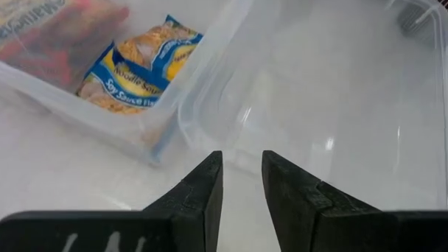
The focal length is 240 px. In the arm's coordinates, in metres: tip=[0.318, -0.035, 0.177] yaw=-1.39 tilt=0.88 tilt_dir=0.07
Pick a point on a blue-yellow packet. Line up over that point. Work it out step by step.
Blue-yellow packet: at (137, 65)
Where the gripper would land: (209, 219)
Offset right in the picture ≈ -0.096 m
Offset up in the picture ≈ 0.165 m
Picture right, in the arm's axes = (cos(yaw), sin(yaw)) = (cos(-1.39), sin(-1.39)) = (0.180, -0.984)
Picture up, in the arm's axes = (-sin(yaw), cos(yaw)) = (0.984, 0.180)
Move = offset right · picture right + offset up · picture up = -0.096 · (0.180, -0.984) + 0.165 · (0.984, 0.180) = (0.145, 0.124) m
Goal = tip + move = (0.318, -0.035) + (0.145, 0.124) = (0.463, 0.089) m
Length of the move = √(0.145² + 0.124²) = 0.191 m
Lined up before the move (within 0.02 m)? 0.191 ≥ 0.02, so no
